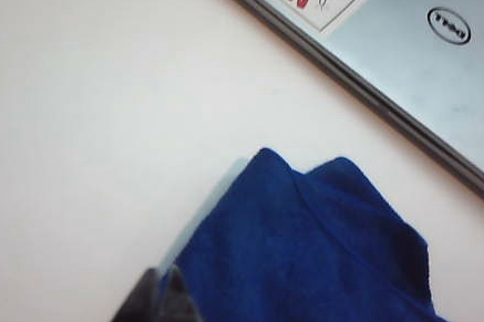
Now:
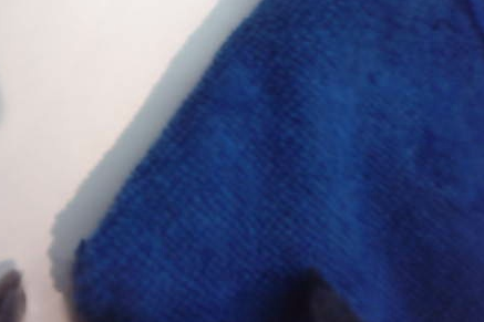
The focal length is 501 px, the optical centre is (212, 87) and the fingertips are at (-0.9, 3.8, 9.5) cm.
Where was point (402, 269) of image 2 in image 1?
out of view
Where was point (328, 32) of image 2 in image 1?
[239, 219]
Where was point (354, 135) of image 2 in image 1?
[255, 264]
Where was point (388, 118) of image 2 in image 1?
[271, 257]
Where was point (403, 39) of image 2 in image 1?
[277, 222]
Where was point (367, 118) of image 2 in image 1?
[261, 256]
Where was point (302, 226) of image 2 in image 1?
[231, 301]
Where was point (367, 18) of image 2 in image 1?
[255, 213]
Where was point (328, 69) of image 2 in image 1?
[240, 234]
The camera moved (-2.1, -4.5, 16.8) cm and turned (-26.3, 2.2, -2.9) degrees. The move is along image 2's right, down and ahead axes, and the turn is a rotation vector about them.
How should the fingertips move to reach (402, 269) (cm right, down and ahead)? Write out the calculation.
Match in image 1: out of view, so can't triangulate
Estimated depth ~ 11.6 cm
Right of the camera = (x - centre x) * depth / focal length = (402 - 212) * 11.6 / 501 = 4.4 cm
Down from the camera = (y - centre y) * depth / focal length = (269 - 87) * 11.6 / 501 = 4.2 cm
Offset = (right, down, depth) - fingertips = (4.4, 4.2, 11.6) - (-0.9, 3.8, 9.5) = (5.3, 0.4, 2.1) cm
If I closed now, would that point be between the fingertips? no
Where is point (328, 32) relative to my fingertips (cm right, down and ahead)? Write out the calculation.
Match in image 1: (239, 219)
Lens distortion: small
Without the rotation = (239, 219) rotated by (26.3, -2.2, 2.9) degrees = (218, -15)
Shift in x = 218 - 328 = -110 px
Pixels from centre = 218 - 212 = 6 px
Depth = (focal length * move right - pixels from centre * move ahead) / shift = (501 * (-2.1) - 6 * 16.8) / (-110) = (-1052.1 - 100.8) / (-110) = -1152.9 / (-110) = 10.5 cm
Right of the camera = (x - centre x) * depth / focal length = (328 - 212) * 10.5 / 501 = 2.4 cm
Down from the camera = (y - centre y) * depth / focal length = (32 - 87) * 10.5 / 501 = -1.2 cm
Offset = (right, down, depth) - fingertips = (2.4, -1.2, 10.5) - (-0.9, 3.8, 9.5) = (3.3, -5.0, 1.0) cm
If I closed now, would that point be between the fingertips? no
